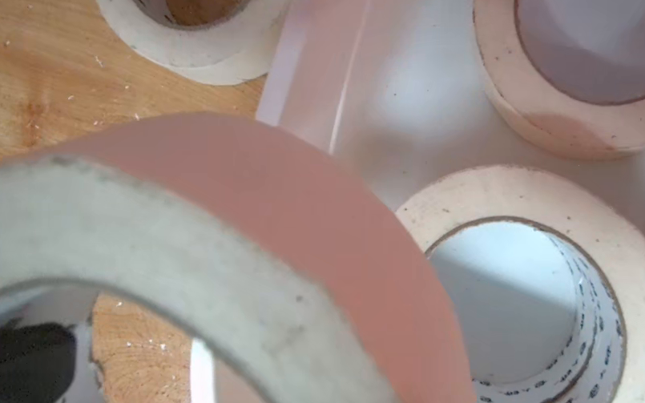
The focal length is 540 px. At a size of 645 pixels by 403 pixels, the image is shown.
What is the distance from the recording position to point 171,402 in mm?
306

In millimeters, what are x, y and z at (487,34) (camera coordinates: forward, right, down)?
(224, 72, -67)

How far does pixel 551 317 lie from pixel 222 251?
0.216m

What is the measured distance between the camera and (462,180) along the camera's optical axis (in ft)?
0.631

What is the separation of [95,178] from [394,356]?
0.155 ft

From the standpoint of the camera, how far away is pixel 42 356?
0.376 feet

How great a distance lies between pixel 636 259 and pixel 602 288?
1.5 centimetres

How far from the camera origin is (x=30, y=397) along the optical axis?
11.8 cm

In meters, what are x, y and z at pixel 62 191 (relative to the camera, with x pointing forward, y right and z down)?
(0.082, -0.036, -0.002)

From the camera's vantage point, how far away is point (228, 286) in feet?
0.247

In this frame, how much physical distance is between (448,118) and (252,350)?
209 millimetres

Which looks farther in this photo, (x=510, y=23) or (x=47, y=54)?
(x=47, y=54)

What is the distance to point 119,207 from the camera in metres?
0.079

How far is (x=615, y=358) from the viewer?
18.0 centimetres

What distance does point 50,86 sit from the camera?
33.3 cm

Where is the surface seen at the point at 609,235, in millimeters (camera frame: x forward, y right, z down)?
(178, 102, 11)

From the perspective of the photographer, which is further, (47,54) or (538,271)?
(47,54)

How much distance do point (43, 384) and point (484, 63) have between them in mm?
187

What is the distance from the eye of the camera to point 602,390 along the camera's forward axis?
0.183 metres

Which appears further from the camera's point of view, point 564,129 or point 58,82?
point 58,82
